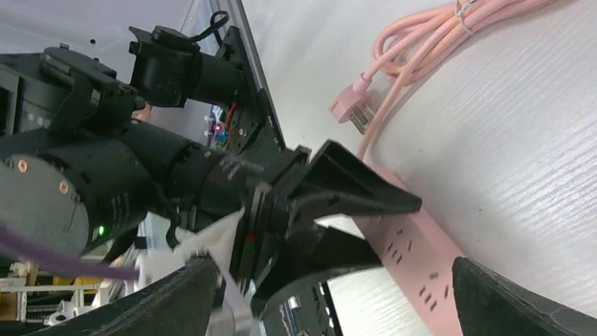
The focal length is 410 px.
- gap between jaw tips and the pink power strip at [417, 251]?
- It's 0.144 m.
